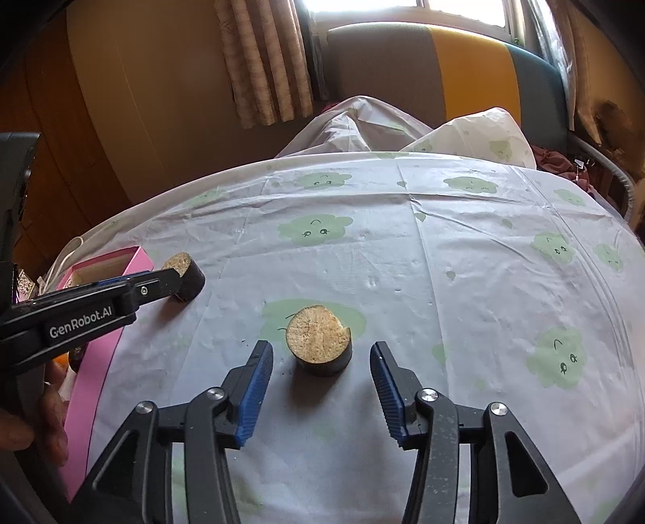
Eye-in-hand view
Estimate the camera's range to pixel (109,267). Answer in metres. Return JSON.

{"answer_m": 0.226}

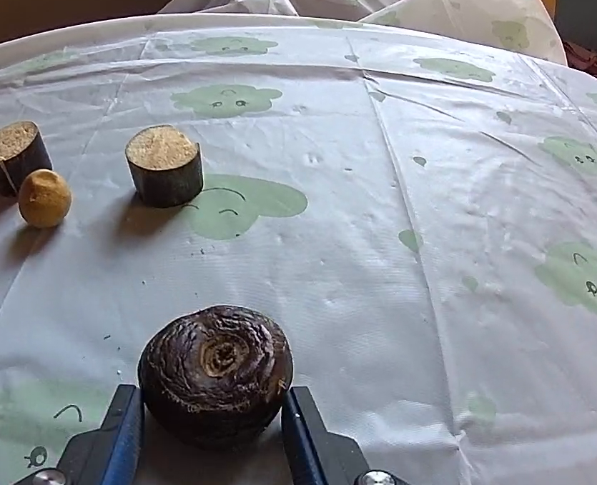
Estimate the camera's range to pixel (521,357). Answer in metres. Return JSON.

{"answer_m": 0.147}

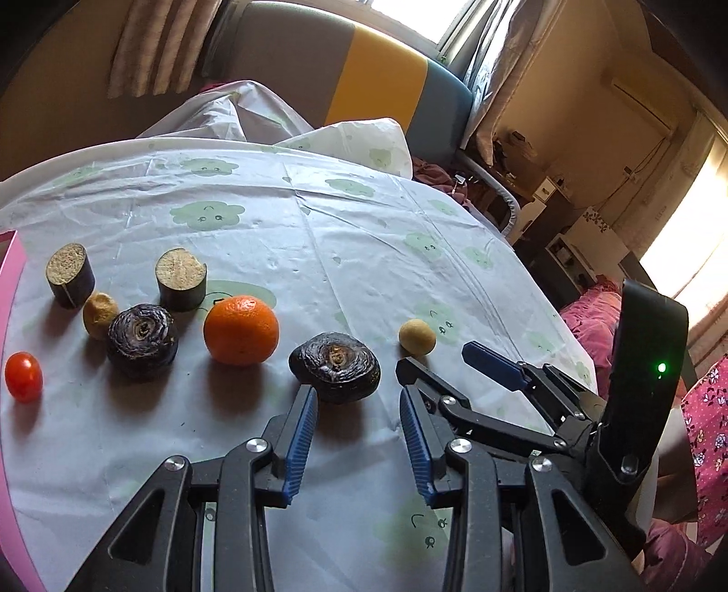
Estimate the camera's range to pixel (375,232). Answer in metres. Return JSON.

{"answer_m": 0.292}

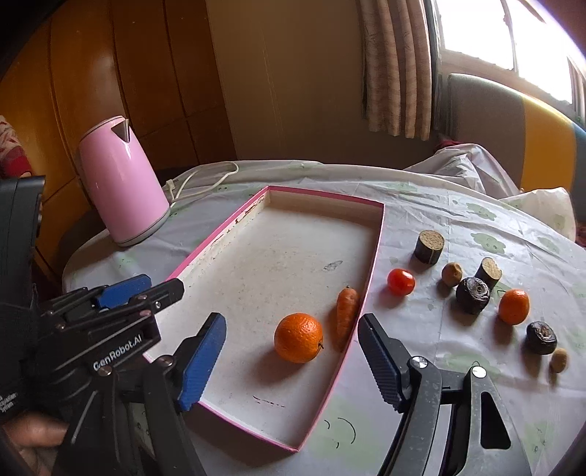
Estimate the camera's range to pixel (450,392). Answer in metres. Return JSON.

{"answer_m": 0.055}

